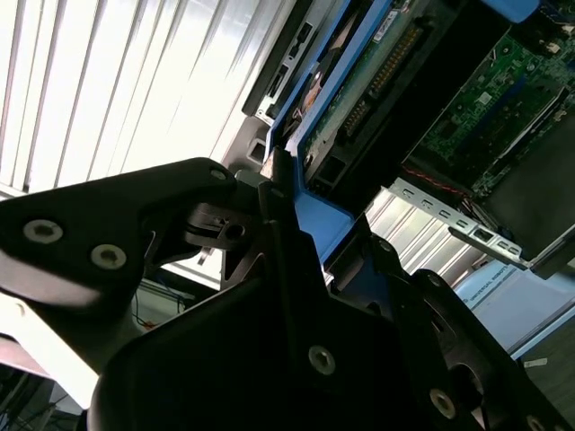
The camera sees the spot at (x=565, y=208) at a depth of 0.37 m.
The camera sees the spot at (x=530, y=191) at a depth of 0.43 m.
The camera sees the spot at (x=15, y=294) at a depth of 0.06 m.
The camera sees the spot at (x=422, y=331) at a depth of 0.09 m.
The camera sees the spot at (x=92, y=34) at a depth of 0.41 m.
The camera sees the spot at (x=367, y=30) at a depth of 0.14 m.
